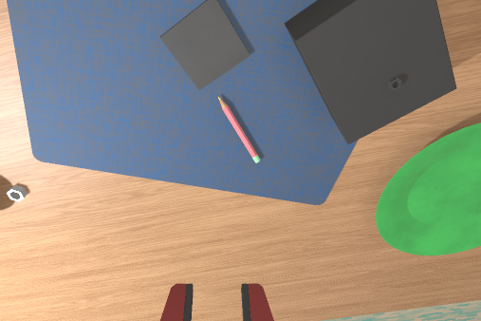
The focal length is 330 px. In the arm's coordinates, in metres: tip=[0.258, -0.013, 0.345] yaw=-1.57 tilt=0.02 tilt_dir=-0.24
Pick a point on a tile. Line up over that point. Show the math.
Tile: pixel (205, 43)
Going straight down, the gripper lands at: (216, 50)
Error right in the picture ≈ -0.011 m
Error up in the picture ≈ 0.007 m
Picture right, in the arm's axes = (cos(yaw), sin(yaw)) = (cos(-1.57), sin(-1.57)) = (0.001, -1.000)
Picture up, in the arm's axes = (-sin(yaw), cos(yaw)) = (1.000, 0.001)
Move = error right × picture right + error up × picture up = -0.011 × (0.001, -1.000) + 0.007 × (1.000, 0.001) = (0.007, 0.011) m
Target = tip + move = (0.258, -0.013) + (0.007, 0.011) = (0.265, -0.002) m
Distance to move = √(0.007² + 0.011²) = 0.013 m
Already lined up (within 0.02 m)? 0.013 < 0.02, so yes
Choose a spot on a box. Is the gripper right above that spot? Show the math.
Box: pixel (376, 44)
Going straight down, the gripper lands at: (216, 50)
Error right in the picture ≈ 0.136 m
Error up in the picture ≈ 0.023 m
Picture right, in the arm's axes = (cos(yaw), sin(yaw)) = (cos(-1.57), sin(-1.57)) = (0.001, -1.000)
Picture up, in the arm's axes = (-sin(yaw), cos(yaw)) = (1.000, 0.001)
Move = error right × picture right + error up × picture up = 0.136 × (0.001, -1.000) + 0.023 × (1.000, 0.001) = (0.023, -0.136) m
Target = tip + move = (0.258, -0.013) + (0.023, -0.136) = (0.281, -0.149) m
Distance to move = √(0.023² + (-0.136)²) = 0.138 m
Lined up (within 0.02 m)? 0.138 ≥ 0.02, so no
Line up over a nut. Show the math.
Nut: pixel (15, 196)
Going straight down, the gripper lands at: (216, 50)
Error right in the picture ≈ -0.275 m
Error up in the picture ≈ -0.194 m
Picture right, in the arm's axes = (cos(yaw), sin(yaw)) = (cos(-1.57), sin(-1.57)) = (0.001, -1.000)
Picture up, in the arm's axes = (-sin(yaw), cos(yaw)) = (1.000, 0.001)
Move = error right × picture right + error up × picture up = -0.275 × (0.001, -1.000) + (-0.194) × (1.000, 0.001) = (-0.194, 0.275) m
Target = tip + move = (0.258, -0.013) + (-0.194, 0.275) = (0.064, 0.262) m
Distance to move = √((-0.194)² + 0.275²) = 0.337 m
Already lined up (within 0.02 m)? 0.337 ≥ 0.02, so no
